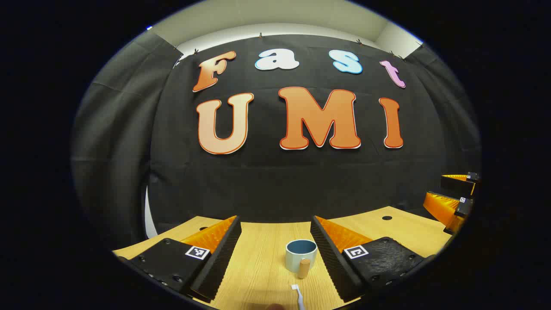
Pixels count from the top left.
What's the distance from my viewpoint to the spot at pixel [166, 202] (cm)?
Somewhere near 62.3 centimeters.
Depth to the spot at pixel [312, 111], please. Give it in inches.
Its depth is about 24.6 inches.
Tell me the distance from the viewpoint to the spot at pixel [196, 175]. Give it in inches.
About 26.6 inches from the camera.
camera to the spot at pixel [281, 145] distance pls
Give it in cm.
63.6 centimeters or so.
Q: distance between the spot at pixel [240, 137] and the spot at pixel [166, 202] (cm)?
My estimate is 67.0 centimeters.
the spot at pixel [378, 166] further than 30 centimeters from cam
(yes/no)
yes
